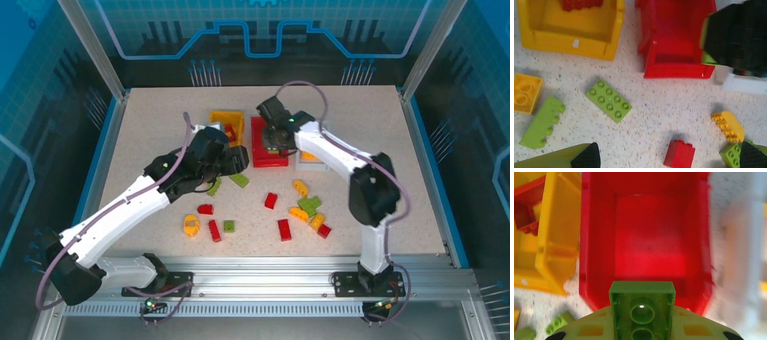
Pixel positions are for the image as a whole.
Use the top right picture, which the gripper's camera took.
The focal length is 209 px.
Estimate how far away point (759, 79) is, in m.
0.399
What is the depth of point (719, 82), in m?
0.410
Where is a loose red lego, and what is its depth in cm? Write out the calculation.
Pixel: (679, 155)
Edges: (667, 151), (692, 159)
Size in pixels = √((692 - 667)² + (159 - 151)²) = 26 px
True size ≈ 4.2 cm
Distance from the camera = focal length · true size / size in pixels = 209 · 4.2 / 26 = 33.8 cm
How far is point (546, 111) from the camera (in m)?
0.257
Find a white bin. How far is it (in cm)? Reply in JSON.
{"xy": [748, 83], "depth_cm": 38.0}
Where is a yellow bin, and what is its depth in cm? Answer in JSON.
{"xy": [570, 31], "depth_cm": 32.3}
